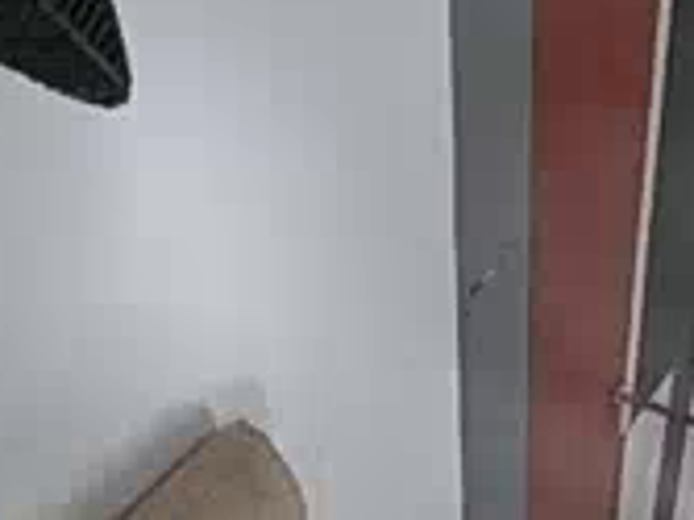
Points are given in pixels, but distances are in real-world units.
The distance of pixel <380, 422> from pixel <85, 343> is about 0.7 feet.
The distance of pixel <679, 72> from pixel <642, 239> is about 2.0 feet.
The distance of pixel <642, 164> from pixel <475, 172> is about 3.8 feet.
